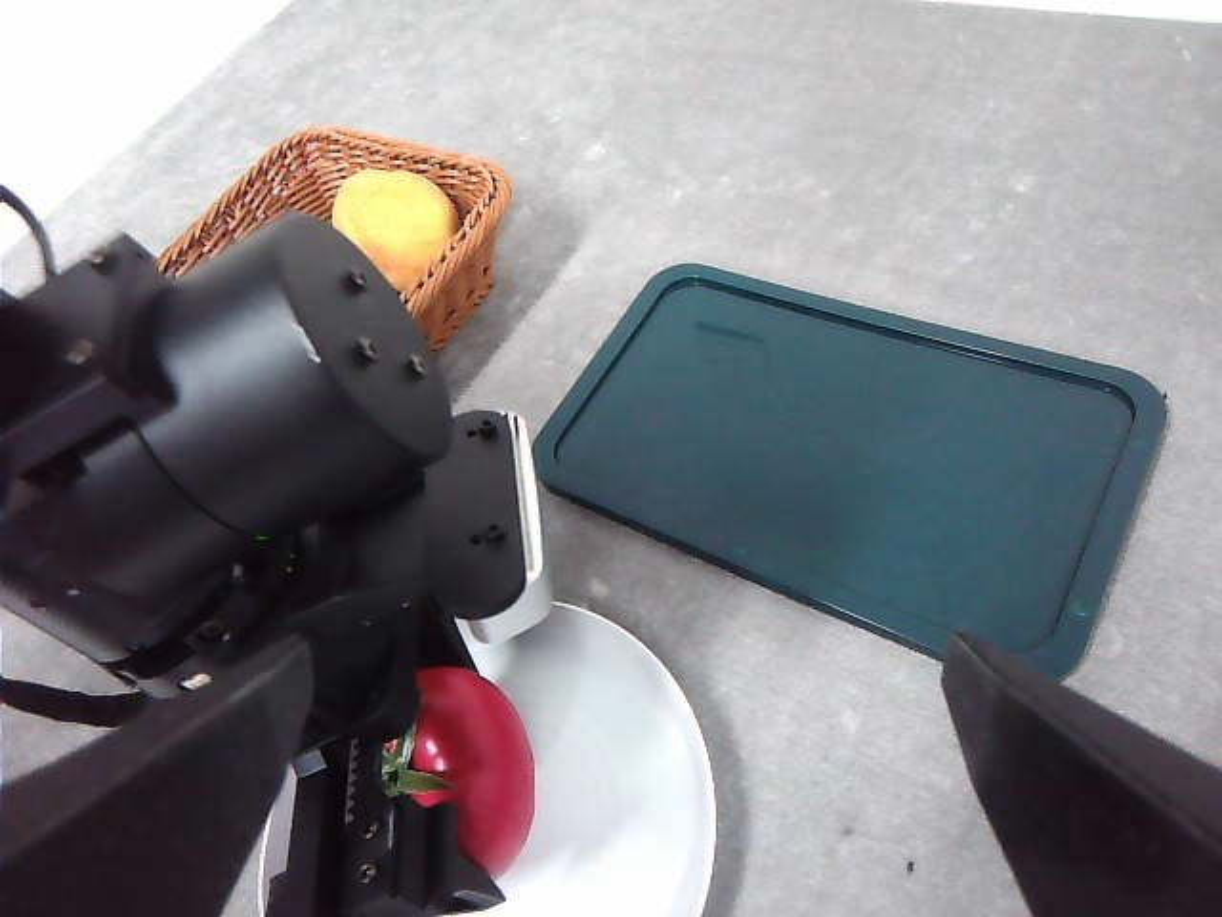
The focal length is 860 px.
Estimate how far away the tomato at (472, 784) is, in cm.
26.7
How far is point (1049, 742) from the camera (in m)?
0.10
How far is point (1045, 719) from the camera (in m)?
0.10
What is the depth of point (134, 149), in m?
0.73
